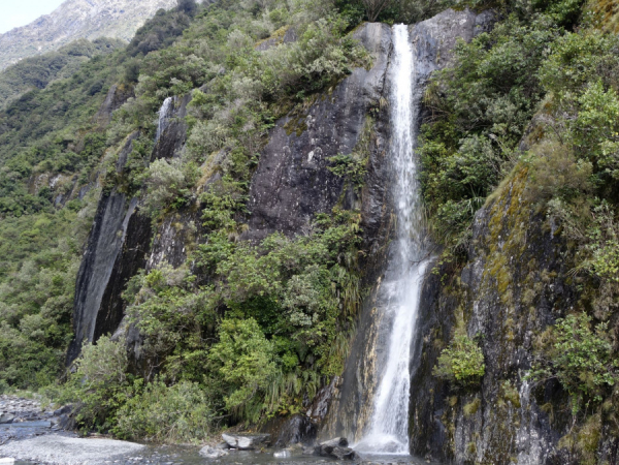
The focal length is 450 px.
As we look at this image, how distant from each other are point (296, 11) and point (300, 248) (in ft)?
50.3

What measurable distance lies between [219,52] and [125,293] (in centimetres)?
1795

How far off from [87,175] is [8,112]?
1511 inches

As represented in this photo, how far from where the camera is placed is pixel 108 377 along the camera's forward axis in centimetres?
1418

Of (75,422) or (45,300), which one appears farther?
(45,300)

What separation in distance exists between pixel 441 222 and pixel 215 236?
7.54 m

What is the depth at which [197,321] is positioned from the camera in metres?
14.1

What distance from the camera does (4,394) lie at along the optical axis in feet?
81.7

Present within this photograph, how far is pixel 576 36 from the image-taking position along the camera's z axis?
9.73 metres

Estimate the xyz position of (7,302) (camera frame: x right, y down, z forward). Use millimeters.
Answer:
(-22594, 5222, 34147)

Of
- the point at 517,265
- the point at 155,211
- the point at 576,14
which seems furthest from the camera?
the point at 155,211

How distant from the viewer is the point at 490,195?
10.5 metres

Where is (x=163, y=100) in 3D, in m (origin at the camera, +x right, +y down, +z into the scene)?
(-9.16, -8.27, 28.34)

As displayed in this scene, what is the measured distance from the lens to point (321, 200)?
15.7 m

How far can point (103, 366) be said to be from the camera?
14260mm

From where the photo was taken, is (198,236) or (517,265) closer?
(517,265)

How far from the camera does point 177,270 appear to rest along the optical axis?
48.9 ft

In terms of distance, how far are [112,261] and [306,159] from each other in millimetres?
12139

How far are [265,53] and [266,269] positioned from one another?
10.8m

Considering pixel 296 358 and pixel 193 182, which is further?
pixel 193 182

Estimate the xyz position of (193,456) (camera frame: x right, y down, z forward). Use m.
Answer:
(-2.70, 5.21, 10.49)

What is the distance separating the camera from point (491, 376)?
26.7 ft

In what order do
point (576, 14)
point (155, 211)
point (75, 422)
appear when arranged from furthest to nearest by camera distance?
point (155, 211) → point (75, 422) → point (576, 14)
